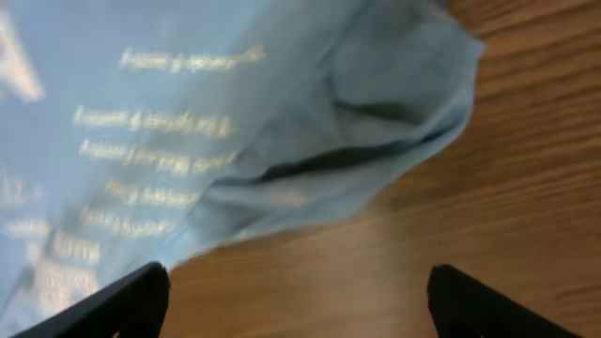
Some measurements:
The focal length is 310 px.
The sideways correction needed to align the end effector with the cloth at (213, 120) is 1.8 in left.
Along where the gripper points, the separation between its tips and the cloth at (213, 120) is 3.6 in.
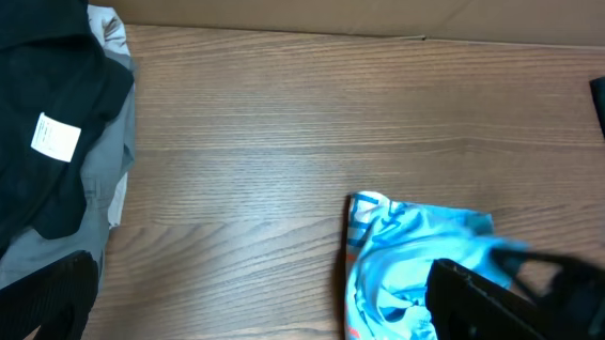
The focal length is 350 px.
The sideways correction needed to align the end effector with the small white tag at (55, 138) is 5.9 in left.
Along where the gripper points, the separation between its tips and the black cloth at (14, 62) is 7.3 in.
